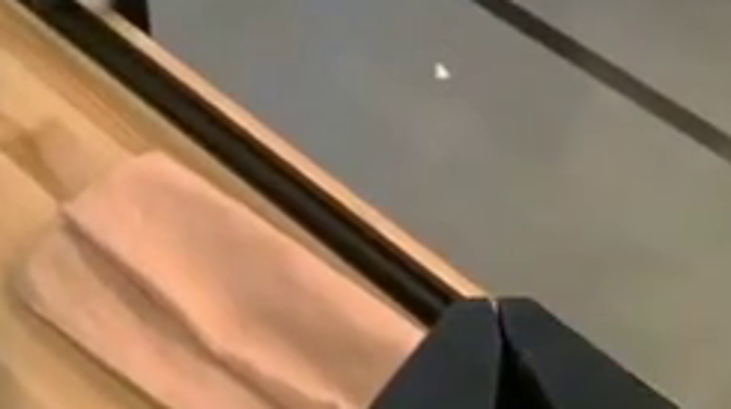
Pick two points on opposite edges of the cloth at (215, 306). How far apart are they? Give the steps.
Actual size ≈ 12.4 cm
Edge pixels: (146, 395), (276, 228)
Size in pixels = √((276 − 146)² + (395 − 228)²) = 212 px
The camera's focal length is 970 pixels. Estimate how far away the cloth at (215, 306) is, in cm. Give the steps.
Depth = focal length × actual size ÷ size in pixels = 970 × 12.4 ÷ 212 = 56.7 cm
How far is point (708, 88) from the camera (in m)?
2.17
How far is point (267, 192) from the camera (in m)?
0.62
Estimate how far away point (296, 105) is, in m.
1.94
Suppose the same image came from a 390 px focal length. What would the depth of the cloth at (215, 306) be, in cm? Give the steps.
Depth = focal length × actual size ÷ size in pixels = 390 × 12.4 ÷ 212 = 22.8 cm
